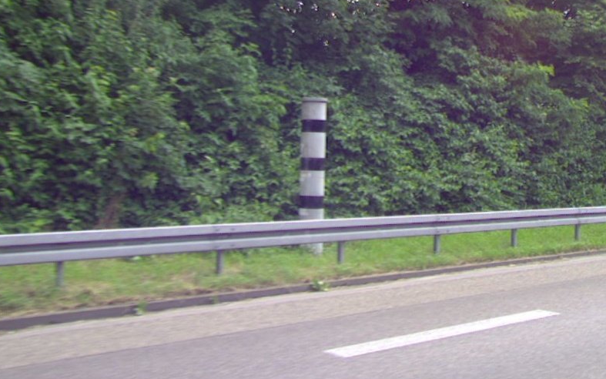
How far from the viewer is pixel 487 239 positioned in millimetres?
13109

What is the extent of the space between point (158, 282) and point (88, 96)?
338cm

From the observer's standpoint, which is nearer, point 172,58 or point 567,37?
point 172,58

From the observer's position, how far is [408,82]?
52.5 ft

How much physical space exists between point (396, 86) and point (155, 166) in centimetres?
582

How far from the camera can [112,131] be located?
38.6ft

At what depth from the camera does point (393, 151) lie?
588 inches

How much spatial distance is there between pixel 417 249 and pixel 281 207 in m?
2.46

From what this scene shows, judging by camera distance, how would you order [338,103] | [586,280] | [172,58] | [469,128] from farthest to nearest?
[469,128] → [338,103] → [172,58] → [586,280]

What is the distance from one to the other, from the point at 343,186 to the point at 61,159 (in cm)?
520

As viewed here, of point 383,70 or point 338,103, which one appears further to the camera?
point 383,70

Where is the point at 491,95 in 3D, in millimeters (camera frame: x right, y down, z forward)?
(4199, -2021, 16754)

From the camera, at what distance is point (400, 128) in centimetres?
1542

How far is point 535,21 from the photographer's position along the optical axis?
1859 centimetres

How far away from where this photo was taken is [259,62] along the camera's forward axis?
15219mm

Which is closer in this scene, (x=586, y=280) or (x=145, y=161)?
(x=586, y=280)

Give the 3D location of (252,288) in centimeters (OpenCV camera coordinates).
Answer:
(-61, 117, 948)

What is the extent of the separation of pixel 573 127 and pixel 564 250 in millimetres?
5472

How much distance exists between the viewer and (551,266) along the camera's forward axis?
39.1ft

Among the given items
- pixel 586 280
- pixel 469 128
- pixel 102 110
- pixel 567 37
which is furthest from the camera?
pixel 567 37

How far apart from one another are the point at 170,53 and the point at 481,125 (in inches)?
302

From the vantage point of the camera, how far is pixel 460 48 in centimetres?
1666

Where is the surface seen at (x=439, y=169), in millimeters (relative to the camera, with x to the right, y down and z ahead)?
(2841, -407, 15761)
